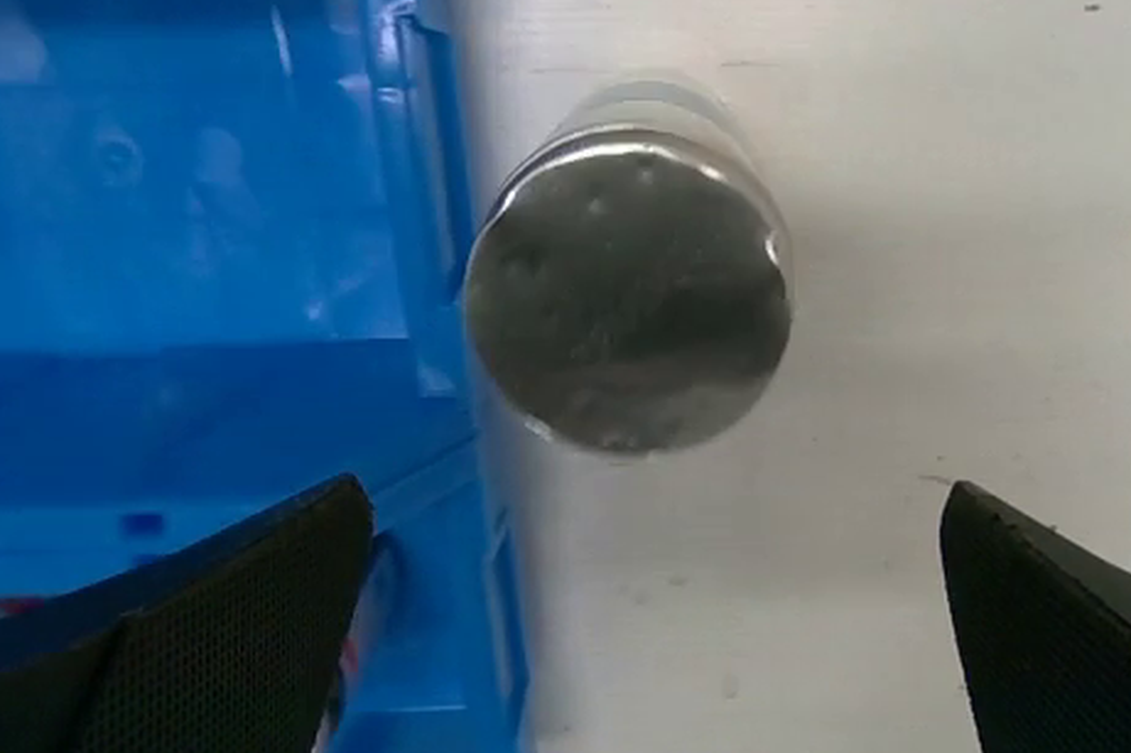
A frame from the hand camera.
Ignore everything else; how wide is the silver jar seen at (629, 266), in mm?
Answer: The silver jar seen at (629, 266): about 53 millimeters.
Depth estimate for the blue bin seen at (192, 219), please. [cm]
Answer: 29.8 centimeters or so.
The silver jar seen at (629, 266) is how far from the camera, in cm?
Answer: I'd say 15.3 centimeters.
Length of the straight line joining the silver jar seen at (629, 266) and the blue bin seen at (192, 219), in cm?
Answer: ~20.8 centimeters
